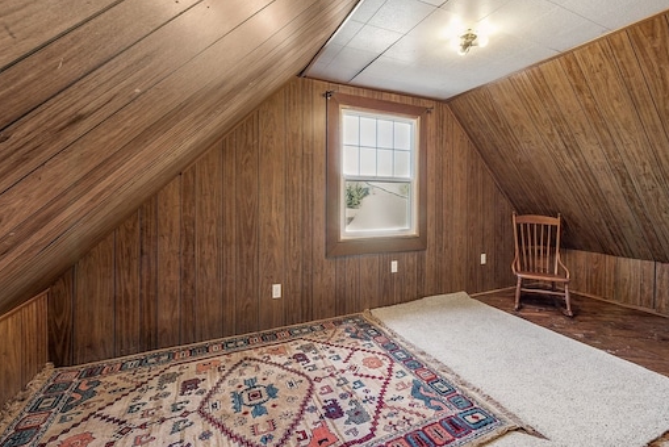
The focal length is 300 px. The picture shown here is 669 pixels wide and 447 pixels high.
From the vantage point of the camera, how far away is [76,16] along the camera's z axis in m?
0.43

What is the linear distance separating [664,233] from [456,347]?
2.20 m

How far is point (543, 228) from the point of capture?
3345 mm

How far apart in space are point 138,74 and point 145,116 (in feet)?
0.88

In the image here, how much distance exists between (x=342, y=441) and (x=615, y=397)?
1.55 m

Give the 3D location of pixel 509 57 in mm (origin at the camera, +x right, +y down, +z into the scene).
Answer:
(1316, -1254, 2097)

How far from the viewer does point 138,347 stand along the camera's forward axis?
2275 millimetres

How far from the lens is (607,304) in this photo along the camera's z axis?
313cm

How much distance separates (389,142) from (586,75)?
5.33 ft

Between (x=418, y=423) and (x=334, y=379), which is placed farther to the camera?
(x=334, y=379)

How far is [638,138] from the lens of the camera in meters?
2.10

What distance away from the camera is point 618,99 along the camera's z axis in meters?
1.99

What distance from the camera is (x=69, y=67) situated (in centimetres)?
52

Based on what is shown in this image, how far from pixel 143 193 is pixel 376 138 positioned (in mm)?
2085

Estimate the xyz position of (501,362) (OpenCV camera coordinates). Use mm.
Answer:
(1145, 932, 2073)

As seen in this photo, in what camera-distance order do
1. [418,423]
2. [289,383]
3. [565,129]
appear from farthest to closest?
[565,129], [289,383], [418,423]

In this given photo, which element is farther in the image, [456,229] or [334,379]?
[456,229]

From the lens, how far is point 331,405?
1.68 m

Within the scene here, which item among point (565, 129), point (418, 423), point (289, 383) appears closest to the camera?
point (418, 423)

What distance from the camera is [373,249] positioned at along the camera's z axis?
2.97 meters

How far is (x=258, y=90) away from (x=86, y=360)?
219cm

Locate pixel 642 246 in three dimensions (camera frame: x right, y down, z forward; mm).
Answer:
(3019, 211, 2848)

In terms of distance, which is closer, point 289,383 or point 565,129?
point 289,383
